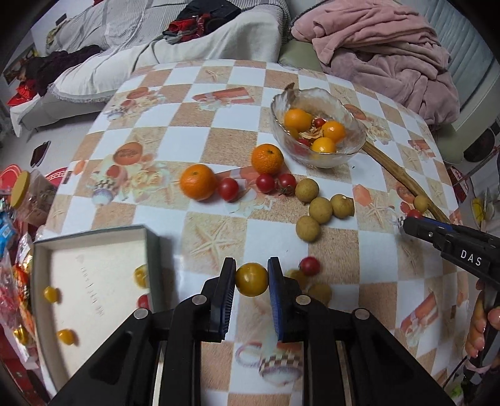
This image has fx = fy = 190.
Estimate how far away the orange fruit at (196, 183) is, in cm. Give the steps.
Real span ≈ 3.6 cm
Opposite edges: (187, 196), (209, 168)
Span in the image = √((209 - 187)² + (196 - 168)²) = 36 px
Depth = focal length · real span / span in the image = 190 · 3.6 / 36 = 19.0 cm
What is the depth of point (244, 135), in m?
0.246
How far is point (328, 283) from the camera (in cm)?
18.1
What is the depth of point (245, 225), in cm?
20.0
